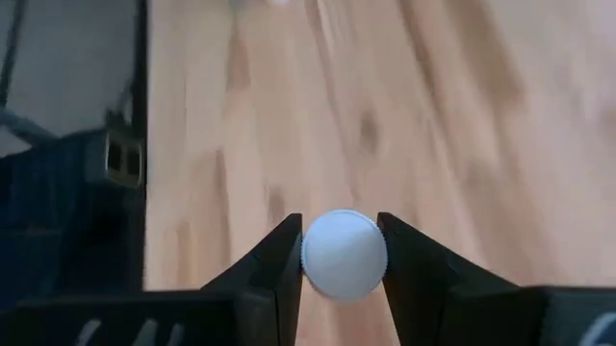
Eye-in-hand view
Q1. So how far away from us is the point at (107, 86) in this picture, in m? Just the number.
A1. 0.393

Q2. Tell me the distance from the camera to the point at (255, 193). Measure in m. Just the number.
A2. 0.310

Q3. So how far is the point at (255, 193) from the point at (302, 72), in m? Just the number.
A3. 0.144

Q4. Give me the depth of the point at (302, 72). Measure in m. Just the number.
A4. 0.344

Q5. Can you measure the point at (107, 86) to the point at (174, 77), in m? Just the number.
A5. 0.096

Q6. What's the range from the camera to the point at (599, 206), in m? Just the number.
A6. 0.249

Q7. Measure how far the point at (599, 206) and the point at (192, 213) are from each other. Measure in m. Just the number.
A7. 0.361

Q8. Which is at less depth: the point at (192, 213) or the point at (174, 77)?
A8. point at (192, 213)

